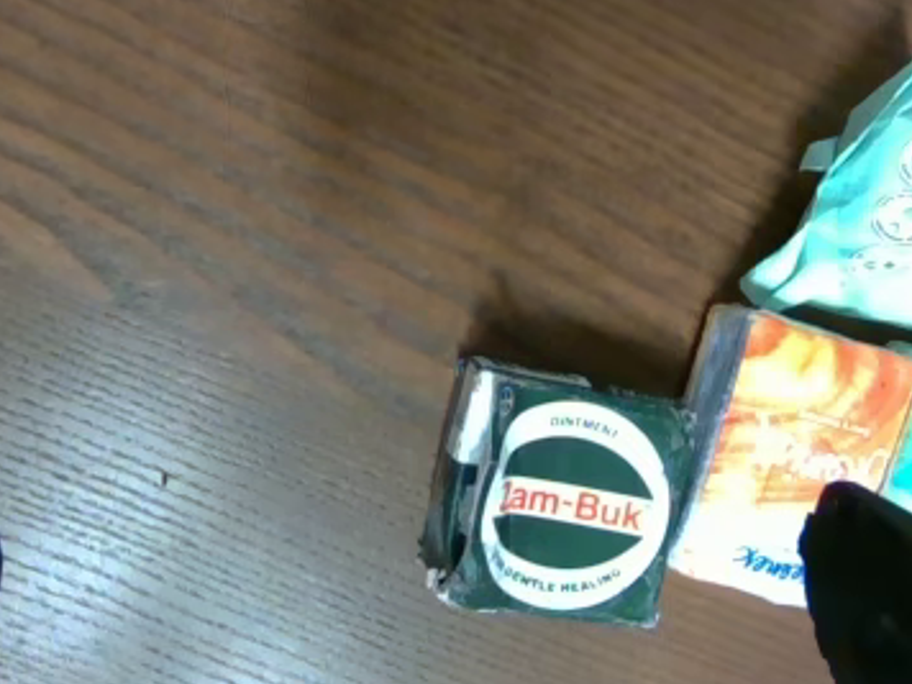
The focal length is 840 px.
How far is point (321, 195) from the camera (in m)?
0.24
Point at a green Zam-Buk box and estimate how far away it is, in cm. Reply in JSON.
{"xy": [567, 459], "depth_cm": 21.5}
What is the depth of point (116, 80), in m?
0.23
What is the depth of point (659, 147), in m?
0.24
